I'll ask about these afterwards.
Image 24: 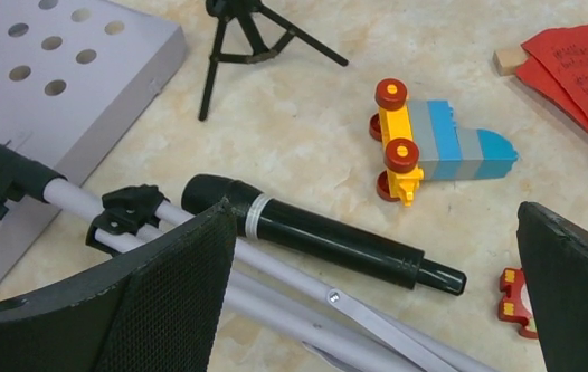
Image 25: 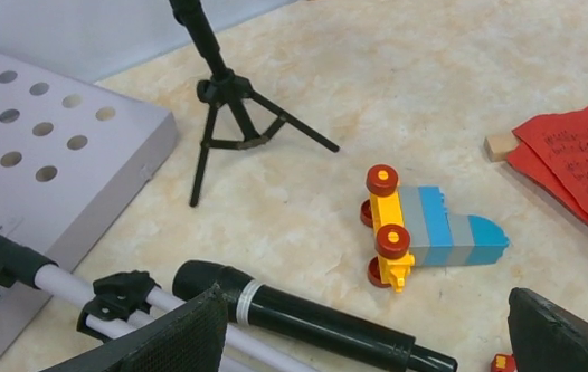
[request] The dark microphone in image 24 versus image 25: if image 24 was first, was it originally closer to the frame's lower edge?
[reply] no
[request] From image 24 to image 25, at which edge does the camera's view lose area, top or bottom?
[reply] bottom
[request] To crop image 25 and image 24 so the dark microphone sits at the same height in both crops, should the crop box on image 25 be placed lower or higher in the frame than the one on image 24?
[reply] lower
